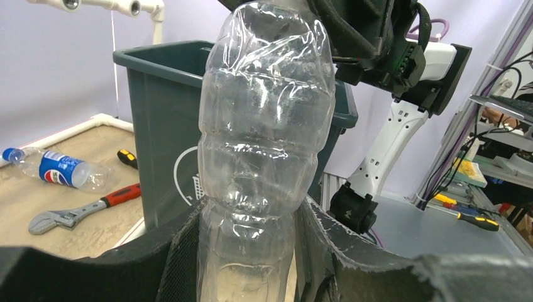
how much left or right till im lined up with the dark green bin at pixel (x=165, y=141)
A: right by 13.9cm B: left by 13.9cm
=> B
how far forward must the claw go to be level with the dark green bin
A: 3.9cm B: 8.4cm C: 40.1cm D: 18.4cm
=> D
